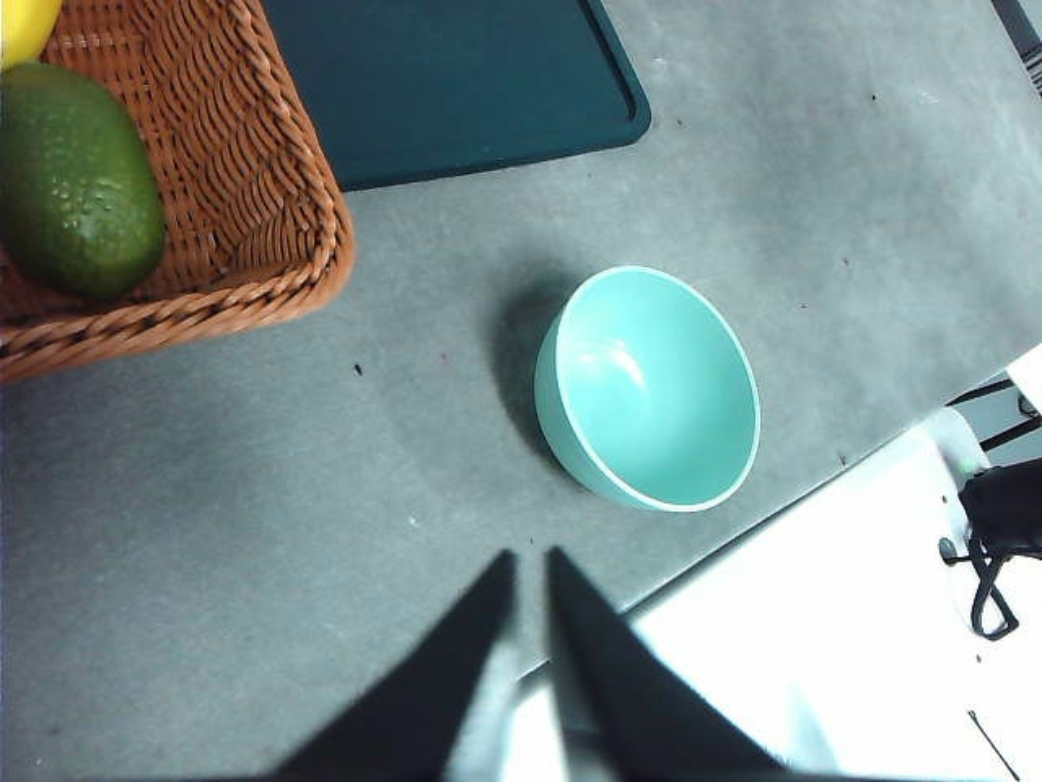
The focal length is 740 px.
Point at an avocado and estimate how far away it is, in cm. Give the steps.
Position in the image: (82, 210)
Edges: (82, 75), (82, 295)
Span in the image = 295 - 75 = 220 px
Actual span ≈ 7.6 cm
Depth = focal length · actual span / span in the image = 740 · 7.6 / 220 = 25.6 cm
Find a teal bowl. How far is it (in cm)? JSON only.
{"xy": [645, 386], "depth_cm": 40.5}
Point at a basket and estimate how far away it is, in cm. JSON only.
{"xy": [258, 253], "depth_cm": 29.3}
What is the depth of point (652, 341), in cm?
39.9
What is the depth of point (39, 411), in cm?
26.4
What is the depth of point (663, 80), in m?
0.508
